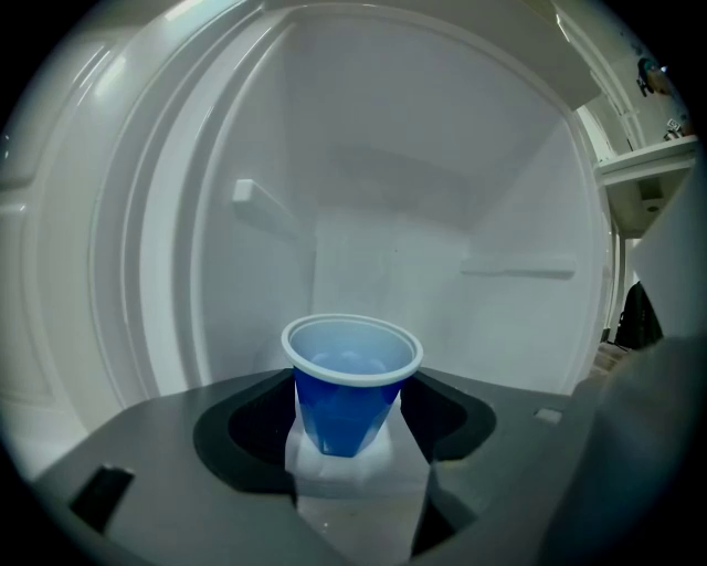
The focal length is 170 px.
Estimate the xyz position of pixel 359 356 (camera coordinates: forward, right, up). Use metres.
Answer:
(0.100, 0.004, -0.046)

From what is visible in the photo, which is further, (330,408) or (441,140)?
(441,140)

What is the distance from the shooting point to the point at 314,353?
0.096 meters

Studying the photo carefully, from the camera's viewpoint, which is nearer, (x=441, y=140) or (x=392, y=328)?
(x=392, y=328)

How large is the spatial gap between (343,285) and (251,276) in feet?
0.421

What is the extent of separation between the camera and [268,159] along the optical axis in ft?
0.241

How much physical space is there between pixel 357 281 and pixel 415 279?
7.3 cm

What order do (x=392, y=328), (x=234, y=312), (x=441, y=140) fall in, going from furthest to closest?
1. (x=441, y=140)
2. (x=392, y=328)
3. (x=234, y=312)

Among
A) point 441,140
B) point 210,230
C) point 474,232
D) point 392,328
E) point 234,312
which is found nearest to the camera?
point 210,230

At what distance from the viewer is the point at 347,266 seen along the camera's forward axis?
0.198 m

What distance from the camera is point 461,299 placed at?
20.2cm

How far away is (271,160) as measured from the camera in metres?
0.076

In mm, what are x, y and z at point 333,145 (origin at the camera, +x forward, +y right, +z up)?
(173, -25, 173)

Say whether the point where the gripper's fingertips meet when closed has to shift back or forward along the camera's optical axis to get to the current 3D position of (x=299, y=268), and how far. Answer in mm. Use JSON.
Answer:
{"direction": "forward", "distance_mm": 44}

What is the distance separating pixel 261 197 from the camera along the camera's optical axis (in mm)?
68

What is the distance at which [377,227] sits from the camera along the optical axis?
193 millimetres

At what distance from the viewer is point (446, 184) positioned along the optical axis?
0.185m

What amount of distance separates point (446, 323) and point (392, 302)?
0.085 m

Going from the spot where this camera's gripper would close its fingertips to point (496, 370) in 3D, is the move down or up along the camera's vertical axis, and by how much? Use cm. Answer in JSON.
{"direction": "down", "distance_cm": 3.7}

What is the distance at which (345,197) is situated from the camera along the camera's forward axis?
0.615 feet

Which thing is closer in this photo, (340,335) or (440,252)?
(340,335)

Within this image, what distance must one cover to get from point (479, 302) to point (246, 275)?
227 millimetres

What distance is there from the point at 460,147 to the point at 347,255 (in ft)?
0.625

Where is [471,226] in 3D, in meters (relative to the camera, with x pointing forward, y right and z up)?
(0.190, 0.159, 0.077)

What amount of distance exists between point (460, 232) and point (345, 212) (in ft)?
0.500

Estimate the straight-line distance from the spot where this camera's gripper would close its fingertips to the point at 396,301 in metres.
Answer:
0.109

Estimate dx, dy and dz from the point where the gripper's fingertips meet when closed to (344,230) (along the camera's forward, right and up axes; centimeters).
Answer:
(8.3, -1.8, 11.6)
